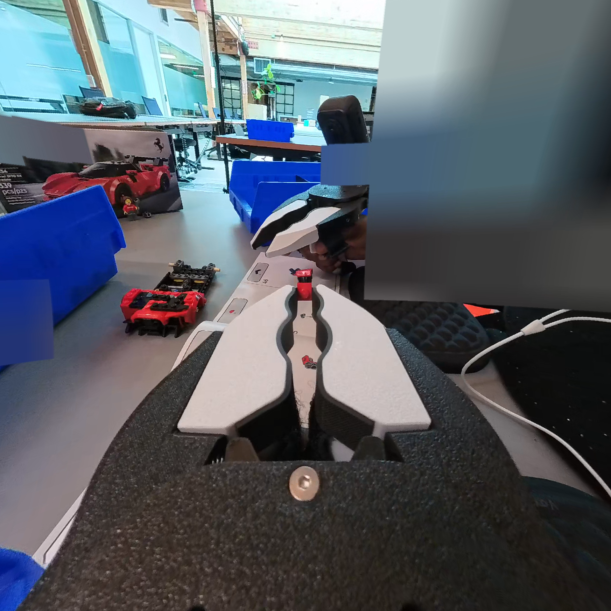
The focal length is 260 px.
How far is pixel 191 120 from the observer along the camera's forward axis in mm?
3527

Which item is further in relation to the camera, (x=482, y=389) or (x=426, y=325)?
(x=426, y=325)

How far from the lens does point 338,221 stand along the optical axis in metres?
0.26

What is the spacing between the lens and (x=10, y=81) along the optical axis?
3.52m

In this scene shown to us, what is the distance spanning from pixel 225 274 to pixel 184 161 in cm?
473.4

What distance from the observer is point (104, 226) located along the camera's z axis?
0.913ft

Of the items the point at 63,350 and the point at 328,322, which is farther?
the point at 63,350

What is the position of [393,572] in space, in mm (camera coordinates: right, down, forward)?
(14, 41, 39)

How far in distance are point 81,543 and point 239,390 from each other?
0.129 feet

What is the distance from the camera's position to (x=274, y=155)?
1.68 metres

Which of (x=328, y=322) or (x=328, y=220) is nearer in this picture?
(x=328, y=322)

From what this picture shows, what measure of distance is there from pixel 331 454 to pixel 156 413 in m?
0.13

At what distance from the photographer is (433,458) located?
0.187ft

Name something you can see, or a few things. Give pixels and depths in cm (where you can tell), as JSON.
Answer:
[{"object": "car", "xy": [165, 304], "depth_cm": 23.8}, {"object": "minifigure", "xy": [130, 210], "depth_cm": 48.1}, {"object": "open instruction booklet", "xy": [264, 281], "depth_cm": 33.8}, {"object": "white cable", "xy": [496, 347]}]

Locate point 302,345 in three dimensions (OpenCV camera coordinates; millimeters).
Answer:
(-3, 35, 225)

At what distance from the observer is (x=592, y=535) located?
12.5 cm

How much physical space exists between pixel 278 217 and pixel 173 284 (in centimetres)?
15.5

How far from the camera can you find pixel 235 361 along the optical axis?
0.271ft
